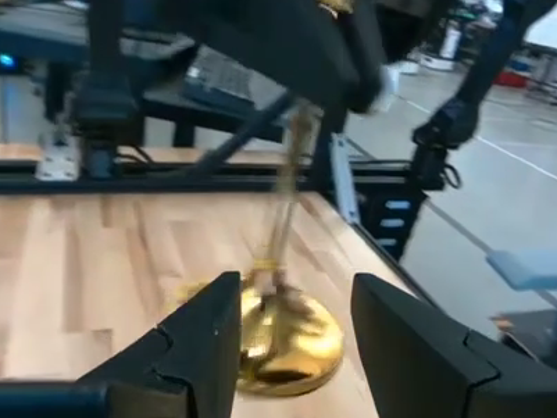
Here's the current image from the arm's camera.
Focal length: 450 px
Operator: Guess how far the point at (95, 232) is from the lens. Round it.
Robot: ~55 cm
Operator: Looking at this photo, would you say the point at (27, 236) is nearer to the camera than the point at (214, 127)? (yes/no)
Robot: Yes
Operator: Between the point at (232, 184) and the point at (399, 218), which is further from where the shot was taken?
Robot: The point at (399, 218)
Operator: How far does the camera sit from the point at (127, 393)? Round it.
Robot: ~4 cm
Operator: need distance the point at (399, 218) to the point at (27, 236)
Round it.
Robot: ~64 cm
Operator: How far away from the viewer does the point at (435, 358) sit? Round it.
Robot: ~7 cm
